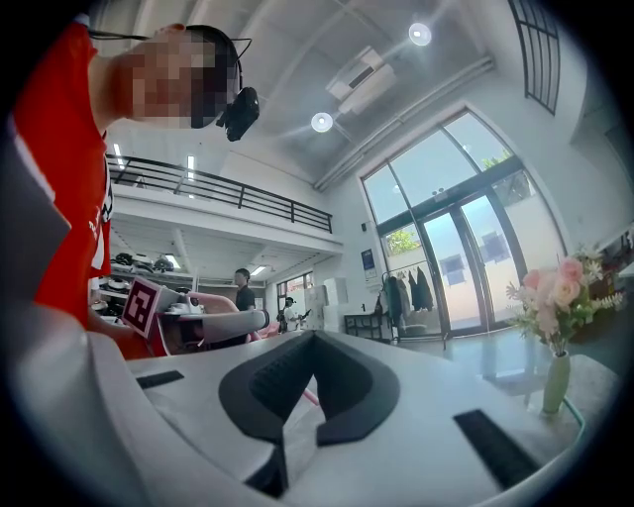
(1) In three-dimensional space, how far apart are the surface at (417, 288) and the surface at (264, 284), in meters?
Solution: ~6.235m
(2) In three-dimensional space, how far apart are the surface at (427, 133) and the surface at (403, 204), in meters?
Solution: ~1.942m
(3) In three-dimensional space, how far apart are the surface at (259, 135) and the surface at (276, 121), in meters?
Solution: ~0.632m
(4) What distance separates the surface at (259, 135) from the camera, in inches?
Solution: ~133.0in
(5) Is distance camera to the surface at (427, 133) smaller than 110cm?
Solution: No
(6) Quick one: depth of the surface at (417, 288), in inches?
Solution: ~100.1in
